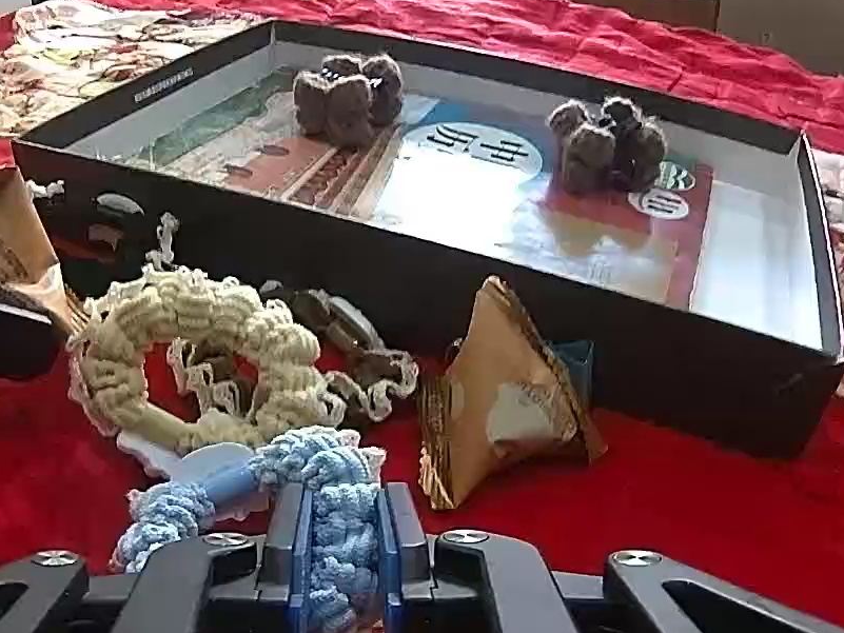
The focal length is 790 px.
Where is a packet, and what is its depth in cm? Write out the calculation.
Position in the image: (506, 402)
Edges: (421, 427), (561, 359)
Apparent size = sqrt((561 - 421)^2 + (427 - 359)^2) = 156 px
Physical size: about 4.4 cm
Distance from the camera = focal length * physical size / apparent size = 790 * 4.4 / 156 = 22.3 cm
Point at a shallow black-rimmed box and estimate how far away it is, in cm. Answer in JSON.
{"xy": [728, 340], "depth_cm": 20.8}
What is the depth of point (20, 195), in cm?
20.4
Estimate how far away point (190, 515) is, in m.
0.136
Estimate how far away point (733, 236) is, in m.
0.323
